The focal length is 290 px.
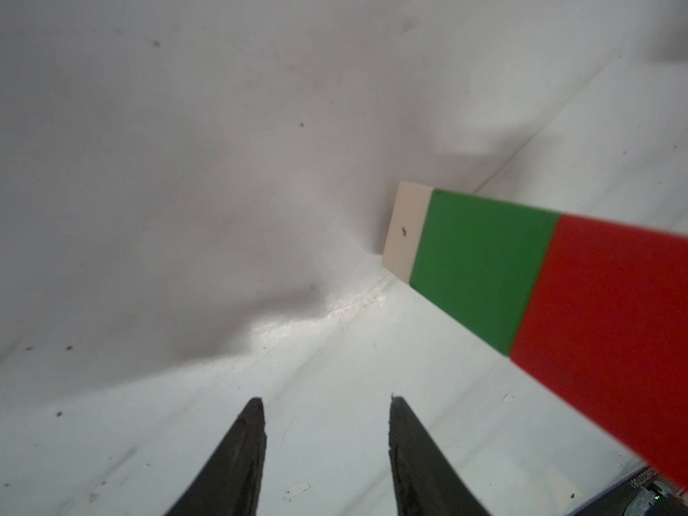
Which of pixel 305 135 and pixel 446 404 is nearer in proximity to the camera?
pixel 305 135

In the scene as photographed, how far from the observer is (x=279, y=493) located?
0.14m

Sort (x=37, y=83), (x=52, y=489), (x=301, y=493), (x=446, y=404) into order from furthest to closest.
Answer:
(x=446, y=404), (x=301, y=493), (x=52, y=489), (x=37, y=83)

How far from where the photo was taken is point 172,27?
0.07 m

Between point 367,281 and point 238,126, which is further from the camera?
point 367,281

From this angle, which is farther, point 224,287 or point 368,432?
point 368,432

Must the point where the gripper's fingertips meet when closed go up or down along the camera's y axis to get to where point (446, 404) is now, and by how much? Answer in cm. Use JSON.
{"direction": "down", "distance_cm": 2.7}

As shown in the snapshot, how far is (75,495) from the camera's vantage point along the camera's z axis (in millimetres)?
101

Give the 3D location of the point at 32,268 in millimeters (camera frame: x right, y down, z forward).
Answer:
(-87, 3, 76)

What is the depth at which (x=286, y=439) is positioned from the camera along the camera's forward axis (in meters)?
0.13

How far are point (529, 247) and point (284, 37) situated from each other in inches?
3.28

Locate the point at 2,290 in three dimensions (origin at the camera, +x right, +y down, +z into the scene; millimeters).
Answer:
(-95, 8, 75)

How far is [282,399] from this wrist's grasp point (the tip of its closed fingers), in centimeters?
3.4

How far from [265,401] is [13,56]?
0.405 feet

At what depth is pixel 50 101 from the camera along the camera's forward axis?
2.64 inches

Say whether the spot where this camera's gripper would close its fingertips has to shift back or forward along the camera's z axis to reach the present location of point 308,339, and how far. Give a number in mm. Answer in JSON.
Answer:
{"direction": "forward", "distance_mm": 22}

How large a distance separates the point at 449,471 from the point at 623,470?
384 mm

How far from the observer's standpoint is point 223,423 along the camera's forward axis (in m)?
0.12

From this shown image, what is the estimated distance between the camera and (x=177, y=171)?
0.08 meters

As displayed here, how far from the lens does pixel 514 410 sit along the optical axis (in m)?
0.19

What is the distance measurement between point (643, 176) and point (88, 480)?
287 millimetres

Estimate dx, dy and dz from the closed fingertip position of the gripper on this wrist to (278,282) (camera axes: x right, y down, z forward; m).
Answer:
(-0.019, -0.040, 0.009)

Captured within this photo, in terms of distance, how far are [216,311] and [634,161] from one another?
0.21m

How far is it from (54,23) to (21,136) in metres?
0.03

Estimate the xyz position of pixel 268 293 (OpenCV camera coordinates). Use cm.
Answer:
(-2.8, 1.2, 10.5)

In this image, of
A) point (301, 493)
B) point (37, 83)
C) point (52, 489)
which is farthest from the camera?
point (301, 493)

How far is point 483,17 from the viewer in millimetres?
102
